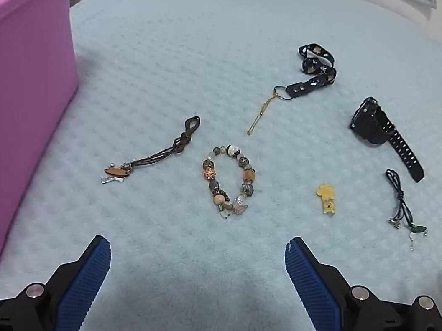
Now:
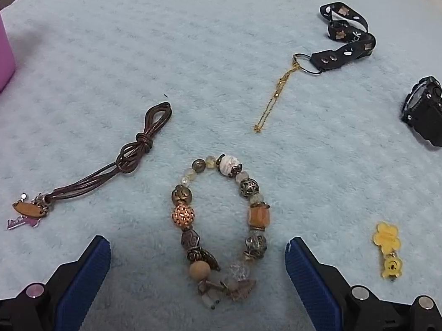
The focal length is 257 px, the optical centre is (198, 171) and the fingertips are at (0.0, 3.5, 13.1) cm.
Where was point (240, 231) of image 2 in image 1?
[239, 182]
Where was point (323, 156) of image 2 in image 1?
[286, 147]
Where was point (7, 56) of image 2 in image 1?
[74, 76]
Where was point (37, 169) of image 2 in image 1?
[118, 151]
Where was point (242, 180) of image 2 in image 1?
[240, 158]
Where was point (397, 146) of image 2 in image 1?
[340, 143]
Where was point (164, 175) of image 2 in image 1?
[198, 156]
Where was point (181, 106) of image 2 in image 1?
[205, 118]
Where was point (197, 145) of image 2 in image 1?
[215, 140]
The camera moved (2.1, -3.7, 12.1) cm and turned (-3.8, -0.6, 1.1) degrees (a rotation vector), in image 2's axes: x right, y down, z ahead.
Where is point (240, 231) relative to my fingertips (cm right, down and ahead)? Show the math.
Same point in image 1: (239, 182)
Lens distortion: small
Without the rotation = (239, 182) rotated by (3.8, 0.6, -1.1) degrees = (242, 164)
Disparity in y = 164 - 231 = -67 px
Pixels from centre = 164 - 171 = -7 px
Depth = (focal length * move down - pixels from centre * move ahead) / disparity = (257 * (-3.7) - (-7) * 12.1) / (-67) = (-950.9 - (-84.7)) / (-67) = -866.2 / (-67) = 12.9 cm
Right of the camera = (x - centre x) * depth / focal length = (240 - 198) * 12.9 / 257 = 2.1 cm
Down from the camera = (y - centre y) * depth / focal length = (231 - 171) * 12.9 / 257 = 3.0 cm
From the fingertips = (right, down, depth) - fingertips = (2.1, 3.0, 12.9) - (0.0, 3.5, 13.1) = (2.1, -0.5, -0.2) cm
Between the fingers? maybe
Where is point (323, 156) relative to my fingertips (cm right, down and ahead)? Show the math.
Same point in image 1: (286, 147)
Lens distortion: too large to triangulate
Depth ≈ 15.0 cm
Right of the camera ≈ 7.9 cm
Down from the camera ≈ -1.0 cm
From the fingertips = (right, down, depth) - fingertips = (7.9, -1.0, 15.0) - (0.0, 3.5, 13.1) = (7.9, -4.5, 1.9) cm
Between the fingers? no
